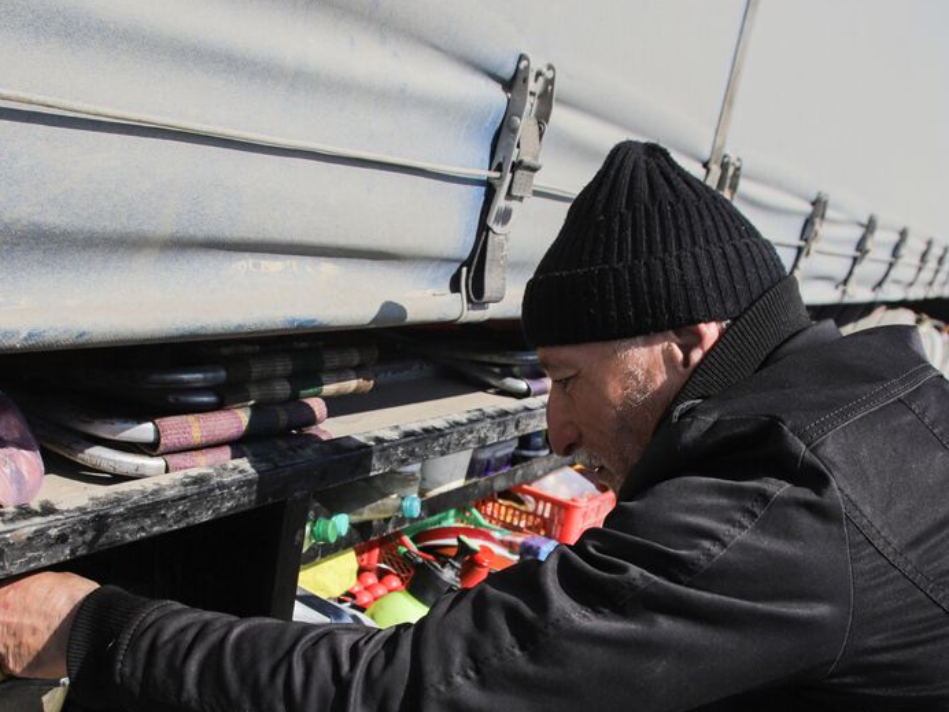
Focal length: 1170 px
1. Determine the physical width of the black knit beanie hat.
about 188 mm
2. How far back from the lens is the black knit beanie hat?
about 902 mm
